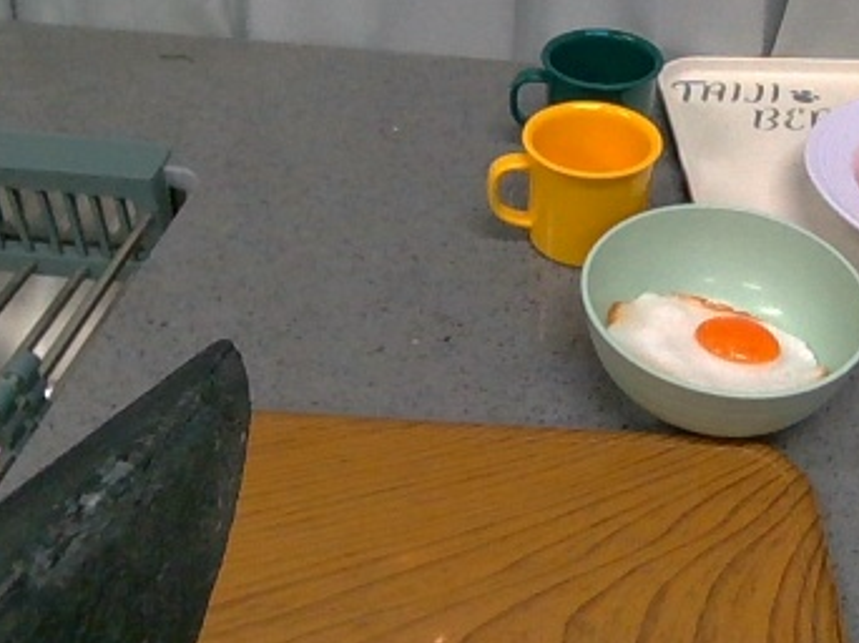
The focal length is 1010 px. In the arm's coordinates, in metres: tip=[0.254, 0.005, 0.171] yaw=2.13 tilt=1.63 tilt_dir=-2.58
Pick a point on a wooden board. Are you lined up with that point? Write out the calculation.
Wooden board: pixel (521, 609)
Going straight down, the gripper lands: below the picture
Offset right in the picture ≈ -0.020 m
Offset up in the picture ≈ 0.180 m
Picture right, in the arm's axes = (cos(yaw), sin(yaw)) = (cos(2.13), sin(2.13)) = (-0.531, 0.848)
Picture up, in the arm's axes = (-sin(yaw), cos(yaw)) = (-0.848, -0.531)
Move = offset right × picture right + offset up × picture up = -0.020 × (-0.531, 0.848) + 0.180 × (-0.848, -0.531) = (-0.142, -0.113) m
Goal = tip + move = (0.254, 0.005) + (-0.142, -0.113) = (0.112, -0.108) m
Distance to move = √((-0.142)² + (-0.113)²) = 0.181 m
Lined up (within 0.02 m)? 0.181 ≥ 0.02, so no
